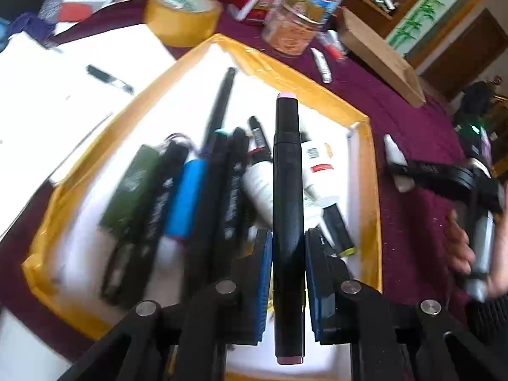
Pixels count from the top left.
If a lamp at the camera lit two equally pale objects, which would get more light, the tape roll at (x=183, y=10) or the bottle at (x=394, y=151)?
The tape roll
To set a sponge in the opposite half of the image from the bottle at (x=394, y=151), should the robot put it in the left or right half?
Left
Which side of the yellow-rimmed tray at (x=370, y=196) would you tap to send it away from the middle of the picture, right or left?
Left
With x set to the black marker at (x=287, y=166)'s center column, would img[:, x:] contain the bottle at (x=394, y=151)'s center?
Yes
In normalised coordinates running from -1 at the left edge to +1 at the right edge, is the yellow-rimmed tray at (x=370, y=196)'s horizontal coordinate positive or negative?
Positive
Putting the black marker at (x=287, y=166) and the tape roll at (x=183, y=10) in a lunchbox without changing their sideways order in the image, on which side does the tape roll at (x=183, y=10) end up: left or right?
Left
